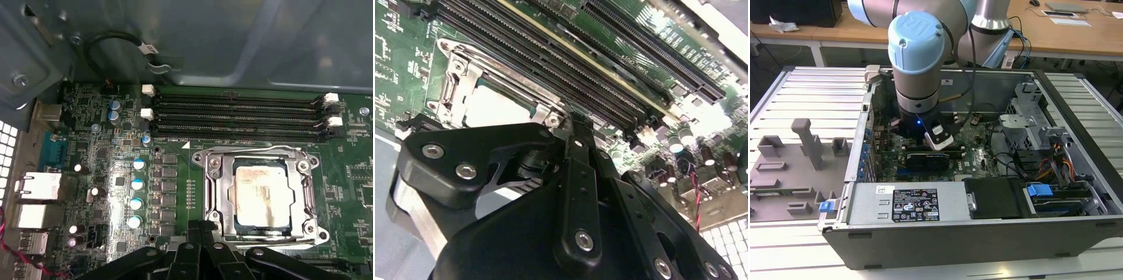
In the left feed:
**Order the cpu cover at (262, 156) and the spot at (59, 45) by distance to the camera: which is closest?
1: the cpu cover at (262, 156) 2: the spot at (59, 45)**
2

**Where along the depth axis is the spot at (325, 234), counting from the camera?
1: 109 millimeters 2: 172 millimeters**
2

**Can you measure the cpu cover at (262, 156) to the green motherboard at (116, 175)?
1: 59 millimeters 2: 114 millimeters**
2

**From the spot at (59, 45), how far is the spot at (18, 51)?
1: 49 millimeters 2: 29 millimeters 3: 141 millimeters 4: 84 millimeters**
2

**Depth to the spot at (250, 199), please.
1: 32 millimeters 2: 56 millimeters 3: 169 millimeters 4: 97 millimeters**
3

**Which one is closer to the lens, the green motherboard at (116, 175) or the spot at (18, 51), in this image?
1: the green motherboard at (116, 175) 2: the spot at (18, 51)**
2

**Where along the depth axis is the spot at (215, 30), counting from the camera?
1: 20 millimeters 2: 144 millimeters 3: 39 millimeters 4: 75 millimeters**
2

